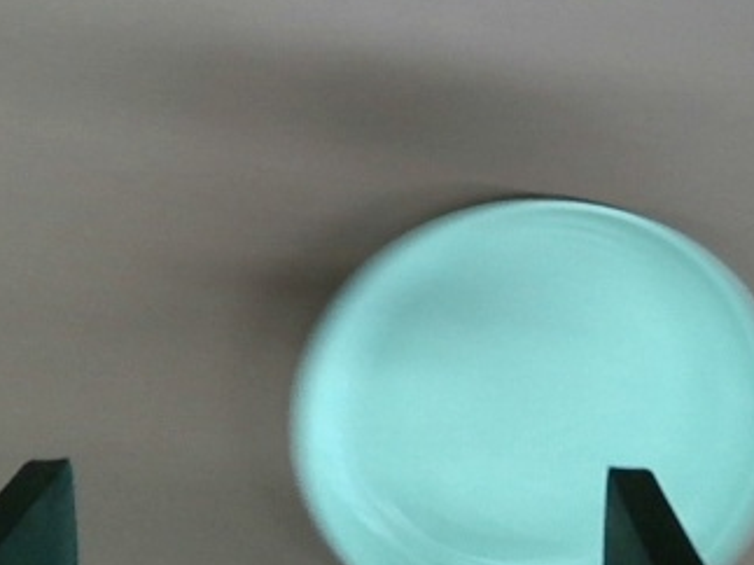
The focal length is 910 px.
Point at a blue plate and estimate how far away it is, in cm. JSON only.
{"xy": [528, 346], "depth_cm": 38.2}
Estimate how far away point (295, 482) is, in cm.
39.9
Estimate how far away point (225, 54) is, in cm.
36.5
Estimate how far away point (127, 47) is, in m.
0.365
